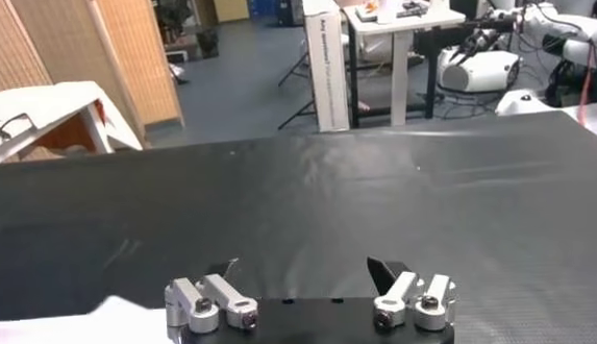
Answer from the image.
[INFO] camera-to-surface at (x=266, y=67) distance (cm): 399.2
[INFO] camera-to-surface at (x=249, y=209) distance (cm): 42.9
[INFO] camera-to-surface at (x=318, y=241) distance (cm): 36.6
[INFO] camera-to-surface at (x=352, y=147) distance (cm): 52.4
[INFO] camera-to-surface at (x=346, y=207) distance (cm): 40.7
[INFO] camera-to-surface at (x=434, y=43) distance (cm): 207.5
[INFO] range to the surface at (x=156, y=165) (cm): 55.8
